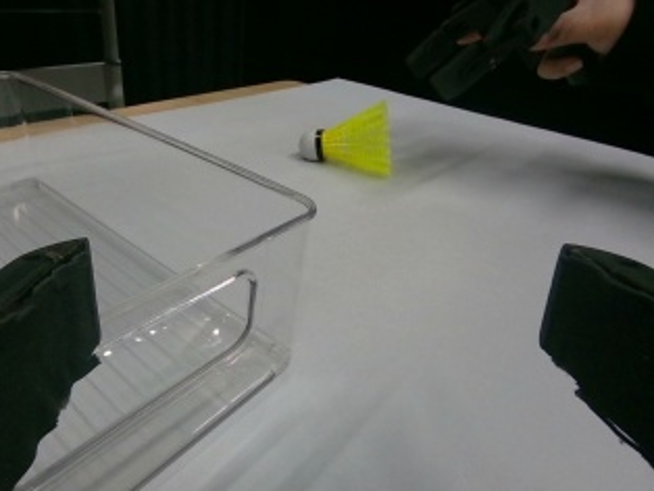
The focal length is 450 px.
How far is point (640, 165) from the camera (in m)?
0.492
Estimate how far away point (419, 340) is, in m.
0.225
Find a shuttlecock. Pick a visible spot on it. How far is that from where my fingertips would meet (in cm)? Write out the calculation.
Where the fingertips would meet: pixel (315, 271), depth ≈ 11.4 cm
Shuttlecock: pixel (353, 144), depth ≈ 39.4 cm
Ahead = object depth - fingertip depth = 39.4 - 11.4 = 28.0 cm
Right of the fingertips ≈ 5.6 cm
Down from the fingertips ≈ -9.2 cm
Straight-line distance = sqrt(ahead^2 + right^2 + down^2) = sqrt(28.0^2 + 5.6^2 + (-9.2)^2) = 30.0 cm
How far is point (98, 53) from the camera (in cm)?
187.1
